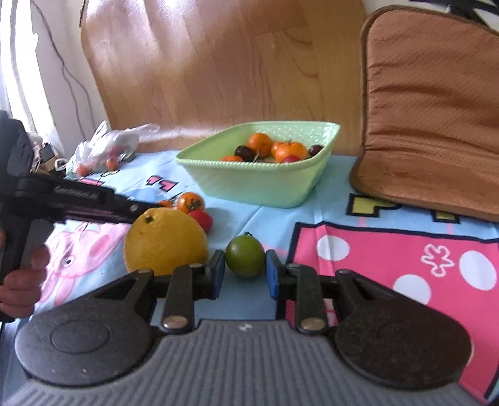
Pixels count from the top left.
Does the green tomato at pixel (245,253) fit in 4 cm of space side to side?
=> yes
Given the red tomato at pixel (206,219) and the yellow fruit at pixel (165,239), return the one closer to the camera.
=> the yellow fruit
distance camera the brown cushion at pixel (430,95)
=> 21.3 cm
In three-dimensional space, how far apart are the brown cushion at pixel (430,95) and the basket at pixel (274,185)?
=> 25.9 cm
